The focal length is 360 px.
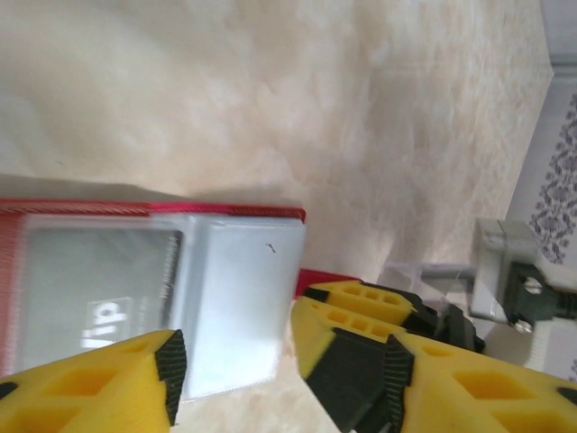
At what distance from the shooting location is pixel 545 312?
0.144 m

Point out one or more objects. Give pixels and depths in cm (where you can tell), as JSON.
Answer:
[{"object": "empty clear pocket", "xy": [239, 289]}, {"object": "grey card", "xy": [90, 280], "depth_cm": 12.7}]

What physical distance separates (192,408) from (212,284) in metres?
0.080

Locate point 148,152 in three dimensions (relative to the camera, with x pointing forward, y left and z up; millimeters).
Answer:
(139, 53, 26)

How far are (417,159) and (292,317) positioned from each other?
0.655ft

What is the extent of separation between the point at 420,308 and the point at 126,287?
158 mm

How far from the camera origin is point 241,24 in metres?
0.154

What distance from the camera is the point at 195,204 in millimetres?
158

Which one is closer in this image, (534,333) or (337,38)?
(534,333)

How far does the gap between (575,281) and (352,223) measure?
0.471ft

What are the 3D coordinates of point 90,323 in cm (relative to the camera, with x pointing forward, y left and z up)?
(13.1, 7.1, -3.9)

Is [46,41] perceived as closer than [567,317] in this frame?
Yes

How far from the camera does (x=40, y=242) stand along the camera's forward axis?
113mm

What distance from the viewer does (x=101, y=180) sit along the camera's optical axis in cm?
12.9

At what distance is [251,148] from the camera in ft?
0.580

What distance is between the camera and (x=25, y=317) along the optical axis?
0.117 m

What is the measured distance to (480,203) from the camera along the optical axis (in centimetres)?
52.7

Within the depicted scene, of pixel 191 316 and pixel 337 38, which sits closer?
pixel 191 316
